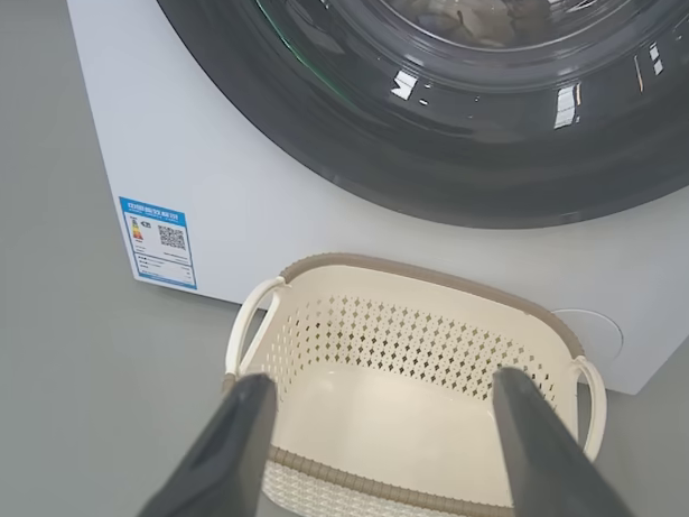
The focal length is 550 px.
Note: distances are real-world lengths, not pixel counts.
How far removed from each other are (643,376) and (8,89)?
37.31 inches

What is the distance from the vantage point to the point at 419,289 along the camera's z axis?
503 millimetres

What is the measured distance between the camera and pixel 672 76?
0.32 metres

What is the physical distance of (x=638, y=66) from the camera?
33.5 cm

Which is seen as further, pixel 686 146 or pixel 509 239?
pixel 509 239

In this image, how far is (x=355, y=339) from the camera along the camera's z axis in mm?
551

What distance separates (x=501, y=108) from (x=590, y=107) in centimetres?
5.9

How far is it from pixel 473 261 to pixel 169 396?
0.32 metres

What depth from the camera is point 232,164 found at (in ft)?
1.54

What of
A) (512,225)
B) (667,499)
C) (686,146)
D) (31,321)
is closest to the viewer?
(686,146)

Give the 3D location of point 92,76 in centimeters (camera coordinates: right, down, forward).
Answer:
(-19.3, -14.0, 44.5)

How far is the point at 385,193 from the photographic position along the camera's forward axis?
40.6cm

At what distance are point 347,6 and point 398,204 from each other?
14.2 centimetres

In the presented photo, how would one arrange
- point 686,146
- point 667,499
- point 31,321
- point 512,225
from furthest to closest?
point 31,321 > point 667,499 > point 512,225 > point 686,146

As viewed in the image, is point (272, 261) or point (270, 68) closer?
point (270, 68)

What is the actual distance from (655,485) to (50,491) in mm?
553

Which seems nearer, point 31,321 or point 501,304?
point 501,304

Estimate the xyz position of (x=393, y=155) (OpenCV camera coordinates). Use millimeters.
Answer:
(36, -73, 392)

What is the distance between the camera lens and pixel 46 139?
31.33 inches

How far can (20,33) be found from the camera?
0.95 m

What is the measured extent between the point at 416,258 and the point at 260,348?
0.524 ft

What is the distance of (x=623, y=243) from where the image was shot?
43.3cm

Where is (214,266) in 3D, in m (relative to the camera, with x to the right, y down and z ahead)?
(-0.129, 0.010, 0.565)
